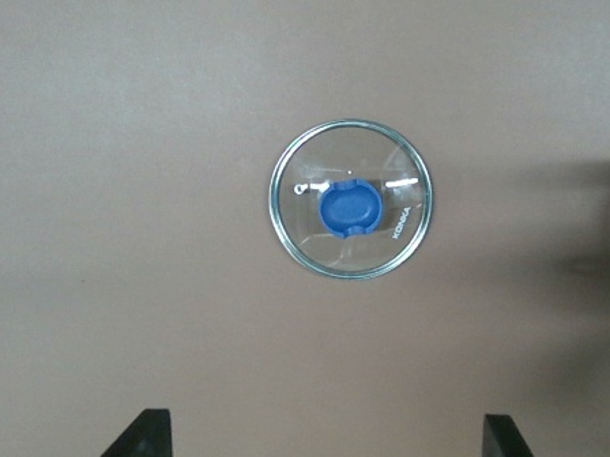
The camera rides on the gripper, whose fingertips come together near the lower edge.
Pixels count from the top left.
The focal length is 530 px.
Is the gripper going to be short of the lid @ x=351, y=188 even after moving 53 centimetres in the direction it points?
nope
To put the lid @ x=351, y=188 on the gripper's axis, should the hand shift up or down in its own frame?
up
